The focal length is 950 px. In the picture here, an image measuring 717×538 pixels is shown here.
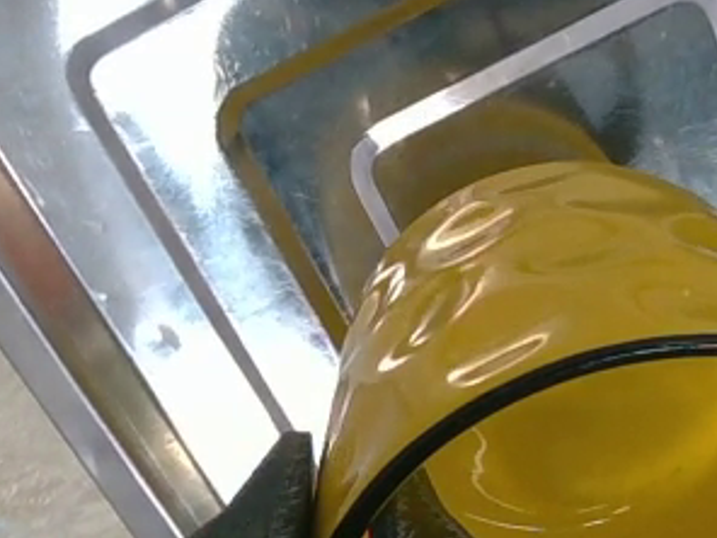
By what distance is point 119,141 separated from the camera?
0.677 ft

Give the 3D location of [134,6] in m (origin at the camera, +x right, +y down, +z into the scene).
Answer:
(-0.046, -0.054, 0.198)

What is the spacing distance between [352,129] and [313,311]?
43 millimetres

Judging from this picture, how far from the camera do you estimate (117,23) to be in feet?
0.65

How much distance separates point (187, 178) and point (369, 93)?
4.4 cm

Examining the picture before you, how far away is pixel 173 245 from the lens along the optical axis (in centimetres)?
21.4

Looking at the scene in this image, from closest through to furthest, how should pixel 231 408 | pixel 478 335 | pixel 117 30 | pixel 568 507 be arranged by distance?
pixel 478 335 → pixel 568 507 → pixel 117 30 → pixel 231 408

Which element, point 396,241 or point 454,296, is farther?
point 396,241

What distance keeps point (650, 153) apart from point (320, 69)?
0.251ft

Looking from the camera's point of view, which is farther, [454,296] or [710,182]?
[710,182]

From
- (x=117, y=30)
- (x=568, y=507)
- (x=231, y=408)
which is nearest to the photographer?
(x=568, y=507)

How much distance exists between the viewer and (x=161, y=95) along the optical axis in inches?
8.02

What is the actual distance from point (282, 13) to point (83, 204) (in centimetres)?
6.0

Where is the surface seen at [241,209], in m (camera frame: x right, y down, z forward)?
(-0.026, -0.013, 0.212)

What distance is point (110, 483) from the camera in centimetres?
22.3

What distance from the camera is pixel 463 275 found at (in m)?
0.13

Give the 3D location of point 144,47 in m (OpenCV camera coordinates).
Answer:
(-0.045, -0.046, 0.201)

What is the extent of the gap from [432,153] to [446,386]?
0.382 ft

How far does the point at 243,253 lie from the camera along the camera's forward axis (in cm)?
21.5

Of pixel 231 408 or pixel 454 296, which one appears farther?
pixel 231 408

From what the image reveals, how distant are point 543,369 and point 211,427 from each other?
146 millimetres

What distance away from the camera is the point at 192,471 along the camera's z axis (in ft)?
0.75

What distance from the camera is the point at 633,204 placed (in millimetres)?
141
